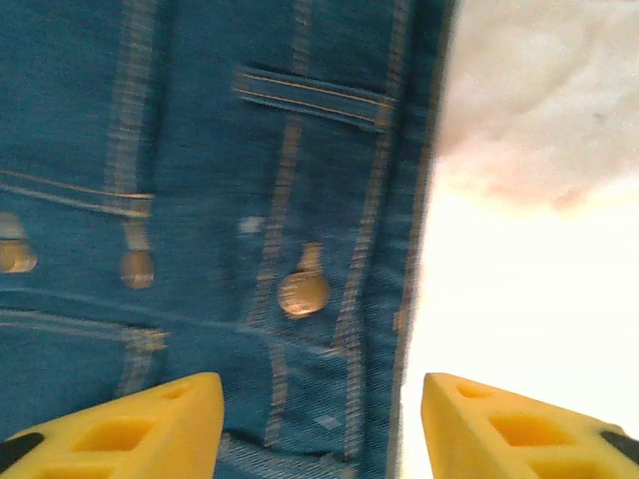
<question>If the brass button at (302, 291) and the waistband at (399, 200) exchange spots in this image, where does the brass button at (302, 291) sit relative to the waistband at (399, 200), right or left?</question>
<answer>Right.</answer>
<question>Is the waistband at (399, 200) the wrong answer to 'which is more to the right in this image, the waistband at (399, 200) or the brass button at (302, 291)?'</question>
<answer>No.</answer>
